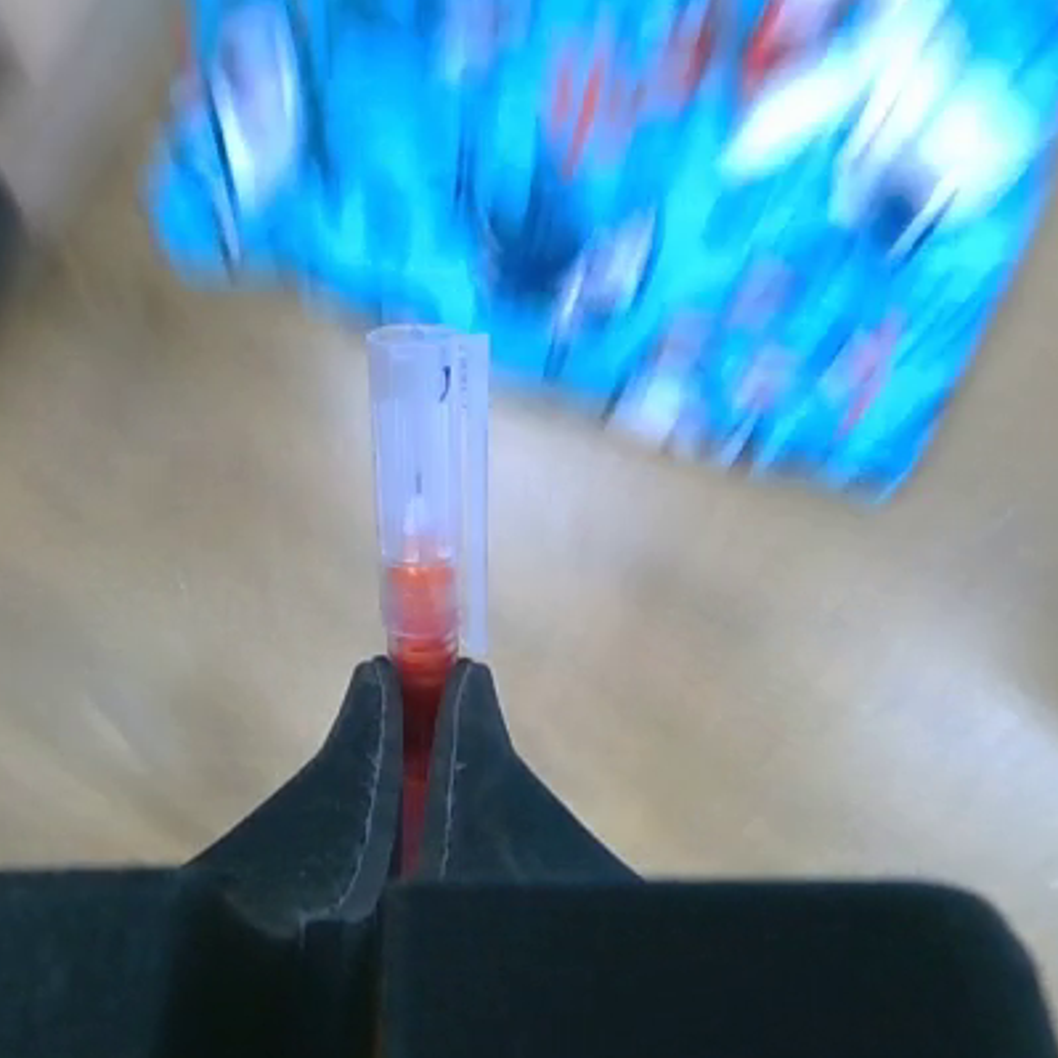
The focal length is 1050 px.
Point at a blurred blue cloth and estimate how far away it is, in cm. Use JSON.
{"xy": [680, 149], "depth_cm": 33.7}
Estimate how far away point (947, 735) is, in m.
0.348
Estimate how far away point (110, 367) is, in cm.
41.6
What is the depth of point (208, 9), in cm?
38.6
